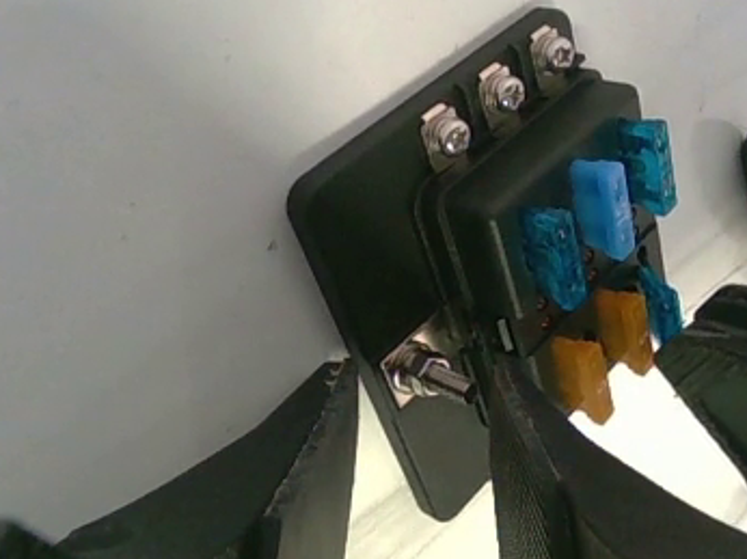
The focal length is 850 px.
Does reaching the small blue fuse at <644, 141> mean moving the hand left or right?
right
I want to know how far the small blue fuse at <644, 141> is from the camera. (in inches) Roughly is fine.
6 inches
